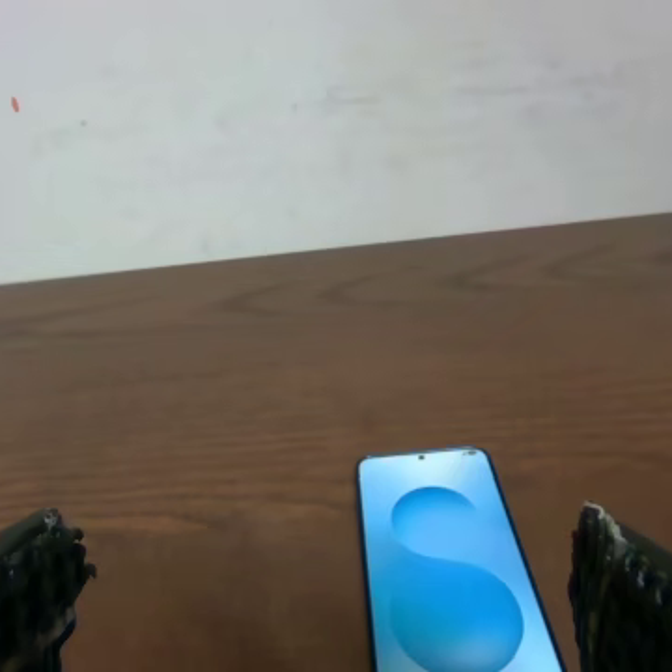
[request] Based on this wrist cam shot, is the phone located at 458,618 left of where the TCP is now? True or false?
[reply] False
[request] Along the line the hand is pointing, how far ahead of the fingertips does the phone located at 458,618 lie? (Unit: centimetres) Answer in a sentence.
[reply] Looking down the gripper's axis, the fingertips are behind the phone located at 458,618 by 10.5 centimetres.
